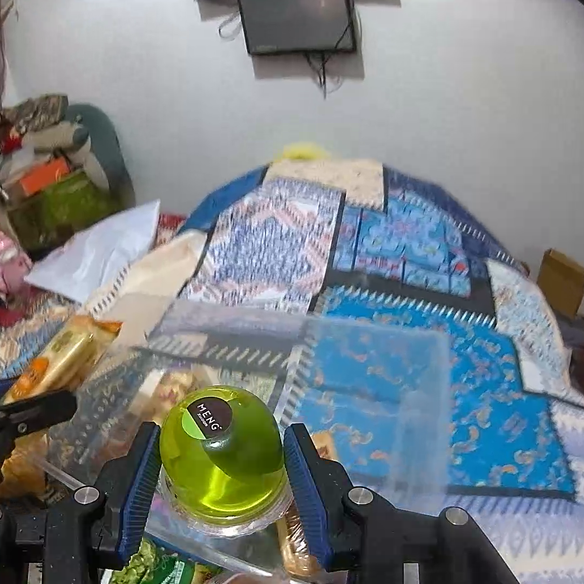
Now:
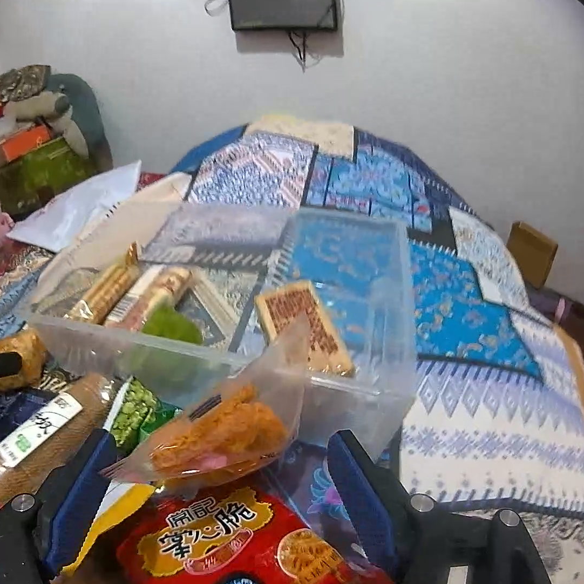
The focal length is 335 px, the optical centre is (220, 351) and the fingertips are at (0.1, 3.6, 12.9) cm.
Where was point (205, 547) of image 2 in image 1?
out of view
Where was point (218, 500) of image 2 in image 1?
out of view
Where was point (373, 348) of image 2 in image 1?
[398, 479]
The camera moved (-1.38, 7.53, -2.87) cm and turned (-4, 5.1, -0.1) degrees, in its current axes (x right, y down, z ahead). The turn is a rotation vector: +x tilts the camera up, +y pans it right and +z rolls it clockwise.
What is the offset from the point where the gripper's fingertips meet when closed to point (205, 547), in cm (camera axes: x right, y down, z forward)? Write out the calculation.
Same point in image 1: out of view, so can't triangulate
Depth ≈ 12.1 cm
Right of the camera ≈ -0.6 cm
Down from the camera ≈ 8.1 cm
Offset = (right, down, depth) − fingertips = (-0.6, 8.1, 12.1) − (0.1, 3.6, 12.9) = (-0.7, 4.5, -0.8) cm
Is that point where the fingertips would close? no
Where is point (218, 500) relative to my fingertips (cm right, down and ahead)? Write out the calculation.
Same point in image 1: out of view, so can't triangulate
Depth ≈ 14.4 cm
Right of the camera ≈ -0.1 cm
Down from the camera ≈ 6.9 cm
Offset = (right, down, depth) − fingertips = (-0.1, 6.9, 14.4) − (0.1, 3.6, 12.9) = (-0.2, 3.3, 1.5) cm
Is that point where the fingertips would close? no
